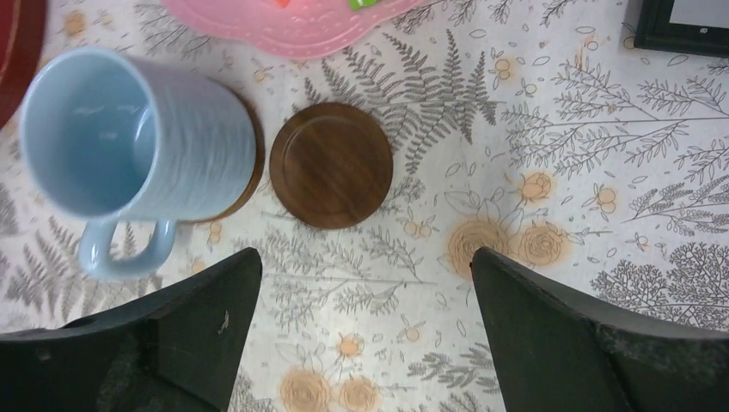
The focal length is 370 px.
Which way should the light-blue cup be pushed to move it toward the nearest side edge of the photo, right or left?
left
If the light-blue cup were pushed directly toward the centre of the photo, which way would it move in the image, right or left?
right
